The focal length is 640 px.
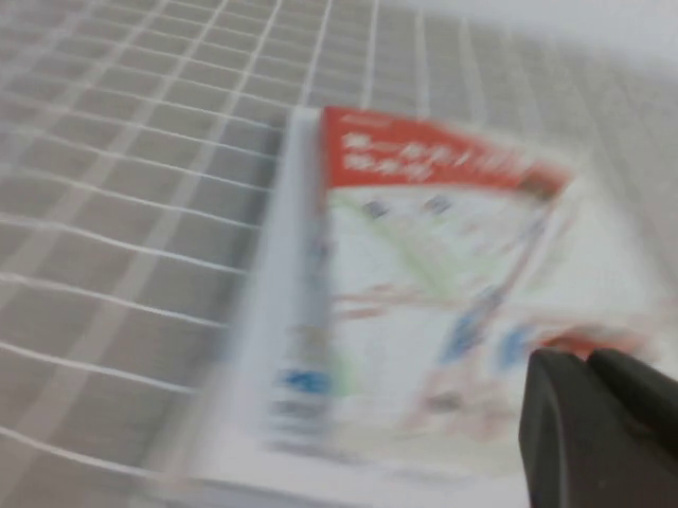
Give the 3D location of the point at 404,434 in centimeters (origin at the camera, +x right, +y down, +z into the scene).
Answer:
(2.6, 6.1, 22.9)

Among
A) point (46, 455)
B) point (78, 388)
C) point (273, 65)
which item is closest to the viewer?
point (46, 455)

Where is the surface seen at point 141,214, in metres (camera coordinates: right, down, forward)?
(-0.101, -0.026, 0.340)

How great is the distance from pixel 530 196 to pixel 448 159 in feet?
0.172

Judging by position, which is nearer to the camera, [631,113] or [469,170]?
[469,170]

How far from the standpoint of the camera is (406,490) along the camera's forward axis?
229 millimetres

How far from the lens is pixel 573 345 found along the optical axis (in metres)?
0.287

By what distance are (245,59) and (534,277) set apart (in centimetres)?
31.7

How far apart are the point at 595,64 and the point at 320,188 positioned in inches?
18.93

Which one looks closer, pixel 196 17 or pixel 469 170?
pixel 469 170

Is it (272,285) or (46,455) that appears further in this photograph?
(272,285)

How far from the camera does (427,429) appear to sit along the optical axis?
232 mm

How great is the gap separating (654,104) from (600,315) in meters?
0.423

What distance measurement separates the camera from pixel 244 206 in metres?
0.366

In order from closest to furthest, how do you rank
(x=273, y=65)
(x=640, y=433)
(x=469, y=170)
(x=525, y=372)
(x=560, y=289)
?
(x=640, y=433), (x=525, y=372), (x=560, y=289), (x=469, y=170), (x=273, y=65)

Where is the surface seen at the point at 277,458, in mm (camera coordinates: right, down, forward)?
(-19, 68, 224)

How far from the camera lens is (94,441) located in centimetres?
23.0

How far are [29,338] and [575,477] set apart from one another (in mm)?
240

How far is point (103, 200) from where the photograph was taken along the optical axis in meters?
0.342

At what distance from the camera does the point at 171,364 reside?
266 millimetres

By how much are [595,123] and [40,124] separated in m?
0.451

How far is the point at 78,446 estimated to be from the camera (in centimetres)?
22.7

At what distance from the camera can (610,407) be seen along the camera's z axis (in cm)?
8.8
